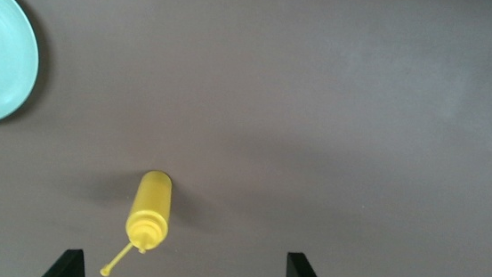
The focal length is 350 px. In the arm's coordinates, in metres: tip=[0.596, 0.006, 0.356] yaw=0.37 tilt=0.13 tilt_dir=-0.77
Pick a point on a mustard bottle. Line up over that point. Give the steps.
Mustard bottle: pixel (149, 209)
Where the gripper would land: (188, 119)
Offset right in the image ≈ -0.048 m
Offset up in the image ≈ -0.082 m
Image right, in the arm's axes = (cos(yaw), sin(yaw)) = (cos(0.37), sin(0.37)) = (0.932, 0.362)
Image up, in the arm's axes = (-sin(yaw), cos(yaw)) = (-0.362, 0.932)
Move = offset right × image right + offset up × image up = -0.048 × (0.932, 0.362) + (-0.082) × (-0.362, 0.932) = (-0.015, -0.094) m
Goal = tip + move = (0.596, 0.006) + (-0.015, -0.094) = (0.581, -0.088) m
Distance to move = √((-0.015)² + (-0.094)²) = 0.095 m
Lined up before the move (within 0.02 m)? 0.095 ≥ 0.02, so no
